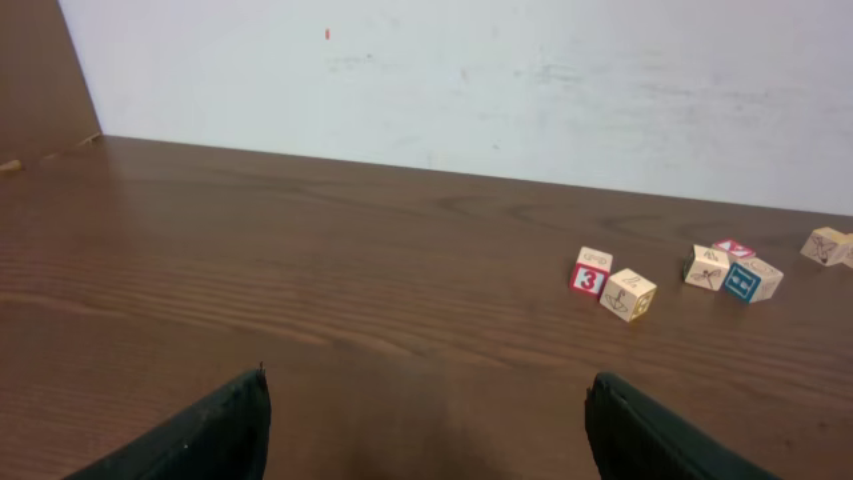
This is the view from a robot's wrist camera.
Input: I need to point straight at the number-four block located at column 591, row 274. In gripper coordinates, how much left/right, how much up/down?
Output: Right by 5.7 inches, down by 4.9 inches.
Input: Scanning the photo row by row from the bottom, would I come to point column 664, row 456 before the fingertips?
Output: Yes.
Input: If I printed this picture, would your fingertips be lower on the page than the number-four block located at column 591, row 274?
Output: Yes.
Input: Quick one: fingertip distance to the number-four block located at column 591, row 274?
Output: Roughly 12.9 inches.
